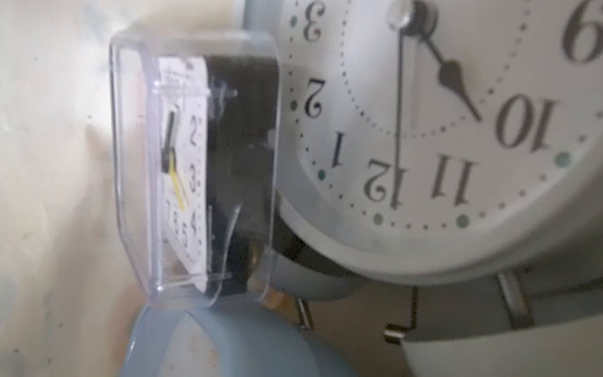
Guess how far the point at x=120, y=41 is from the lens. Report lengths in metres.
0.132 metres
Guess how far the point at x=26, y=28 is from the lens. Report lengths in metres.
0.125 metres
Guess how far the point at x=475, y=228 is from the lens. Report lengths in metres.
0.098 metres
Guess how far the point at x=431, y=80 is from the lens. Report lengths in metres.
0.108 metres
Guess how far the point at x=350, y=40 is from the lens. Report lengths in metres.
0.122 metres
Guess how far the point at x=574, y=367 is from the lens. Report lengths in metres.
0.085 metres
